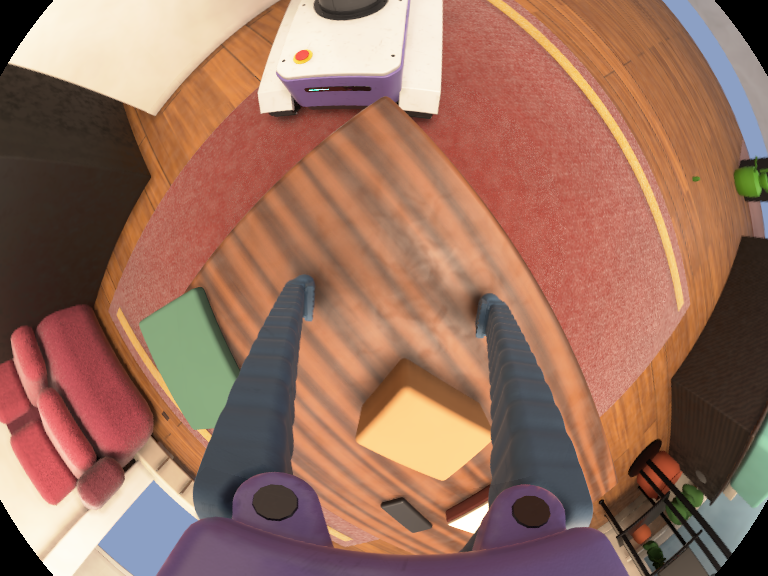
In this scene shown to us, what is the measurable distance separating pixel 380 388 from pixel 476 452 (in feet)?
0.48

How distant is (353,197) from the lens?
0.29 metres

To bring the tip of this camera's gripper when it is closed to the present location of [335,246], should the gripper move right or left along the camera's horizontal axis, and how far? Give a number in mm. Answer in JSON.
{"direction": "left", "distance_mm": 72}

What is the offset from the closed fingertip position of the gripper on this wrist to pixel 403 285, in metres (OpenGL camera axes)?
(0.009, 0.021, -0.008)

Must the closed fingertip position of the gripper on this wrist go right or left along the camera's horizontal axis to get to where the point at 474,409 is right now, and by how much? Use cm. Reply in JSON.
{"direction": "right", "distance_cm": 10.0}

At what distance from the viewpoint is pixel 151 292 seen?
0.80 meters

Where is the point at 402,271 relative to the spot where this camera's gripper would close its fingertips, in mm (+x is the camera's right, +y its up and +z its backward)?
(7, 37, -6)

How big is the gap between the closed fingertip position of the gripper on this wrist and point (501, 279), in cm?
13.4

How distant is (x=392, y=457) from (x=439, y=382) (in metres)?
0.11

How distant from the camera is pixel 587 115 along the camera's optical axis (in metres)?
0.61

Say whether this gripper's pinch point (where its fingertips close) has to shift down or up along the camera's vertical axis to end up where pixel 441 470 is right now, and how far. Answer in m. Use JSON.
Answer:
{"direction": "down", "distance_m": 0.208}

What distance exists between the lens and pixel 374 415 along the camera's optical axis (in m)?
0.27

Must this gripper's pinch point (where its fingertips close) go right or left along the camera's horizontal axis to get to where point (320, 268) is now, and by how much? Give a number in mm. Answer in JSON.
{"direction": "left", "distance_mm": 91}

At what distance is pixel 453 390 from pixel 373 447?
0.12 m

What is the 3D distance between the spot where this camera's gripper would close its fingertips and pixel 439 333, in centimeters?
6.9

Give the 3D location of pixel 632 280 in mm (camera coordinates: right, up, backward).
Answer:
(970, 29, -707)

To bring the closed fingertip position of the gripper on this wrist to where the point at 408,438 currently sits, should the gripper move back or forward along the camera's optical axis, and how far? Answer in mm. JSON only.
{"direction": "back", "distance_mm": 43}

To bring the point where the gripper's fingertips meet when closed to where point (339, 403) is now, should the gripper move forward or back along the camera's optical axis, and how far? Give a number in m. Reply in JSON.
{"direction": "forward", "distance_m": 0.041}

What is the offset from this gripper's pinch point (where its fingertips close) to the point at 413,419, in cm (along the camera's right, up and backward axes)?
(1.7, -12.1, 4.8)

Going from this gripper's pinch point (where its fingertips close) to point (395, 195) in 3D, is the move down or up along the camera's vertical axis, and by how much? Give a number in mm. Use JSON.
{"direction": "up", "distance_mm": 125}
